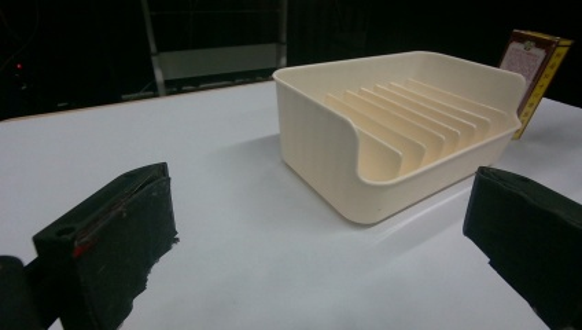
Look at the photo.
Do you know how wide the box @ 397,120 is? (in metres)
0.240 metres
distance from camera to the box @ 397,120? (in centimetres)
27.7 centimetres
